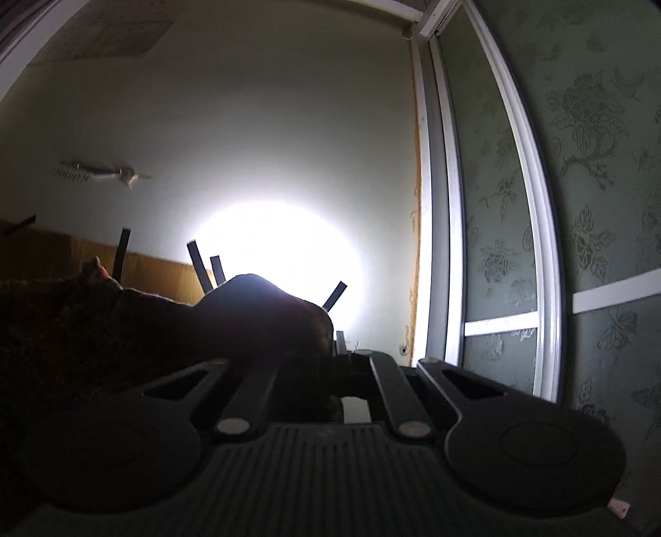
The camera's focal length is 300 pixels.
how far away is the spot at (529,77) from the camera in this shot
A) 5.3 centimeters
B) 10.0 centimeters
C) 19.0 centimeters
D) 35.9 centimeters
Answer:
D)
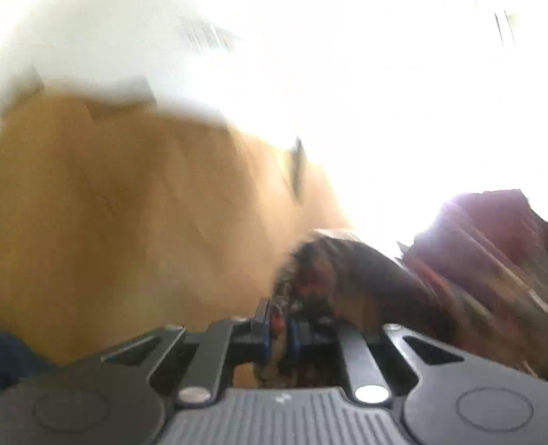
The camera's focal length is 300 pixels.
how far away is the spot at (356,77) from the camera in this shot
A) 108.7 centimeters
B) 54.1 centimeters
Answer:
B)
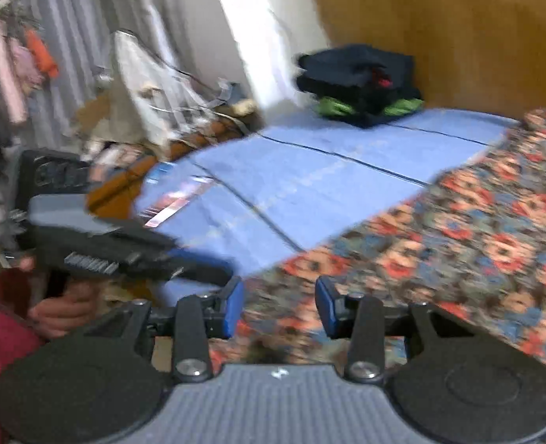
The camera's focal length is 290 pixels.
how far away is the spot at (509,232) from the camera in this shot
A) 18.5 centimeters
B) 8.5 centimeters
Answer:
A)
